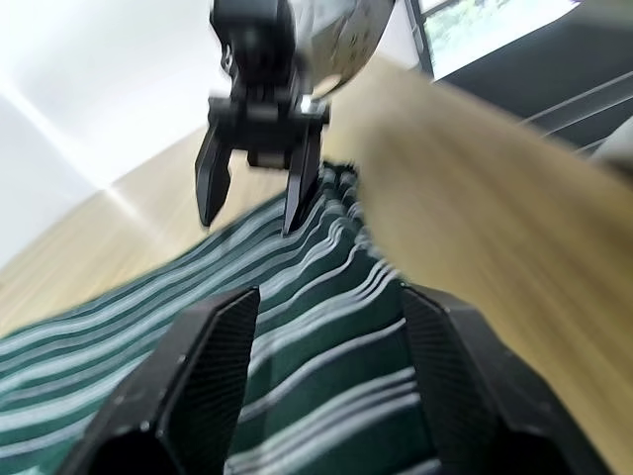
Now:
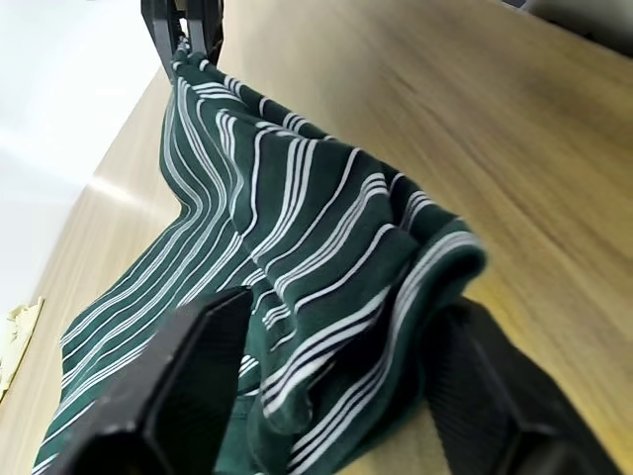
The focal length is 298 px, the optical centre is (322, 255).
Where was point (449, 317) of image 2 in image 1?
on the gripper
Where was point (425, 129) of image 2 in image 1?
[499, 255]
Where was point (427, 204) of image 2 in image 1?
moved
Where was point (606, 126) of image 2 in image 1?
out of view
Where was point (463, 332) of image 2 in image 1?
on the gripper
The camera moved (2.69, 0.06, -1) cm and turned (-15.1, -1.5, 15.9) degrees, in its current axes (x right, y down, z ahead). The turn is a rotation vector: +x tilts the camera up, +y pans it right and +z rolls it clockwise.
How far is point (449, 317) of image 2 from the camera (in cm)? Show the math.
Same point in image 1: it moves with the camera, so can't triangulate
Depth ≈ 6.9 cm
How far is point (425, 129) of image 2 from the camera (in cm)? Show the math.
Same point in image 1: (499, 255)
Lens distortion: small
With the camera's turn undone = (499, 255) rotated by (15.1, 1.5, -15.9) degrees = (502, 120)
Disparity in x = 502 - 425 = 77 px
Pixels from centre = 502 - 322 = 180 px
Depth = (focal length * move right - pixels from centre * move ahead) / disparity = (298 * 2.69 - 180 * (-1)) / 77 = (801.62 - (-180)) / 77 = 981.62 / 77 = 12.7 cm
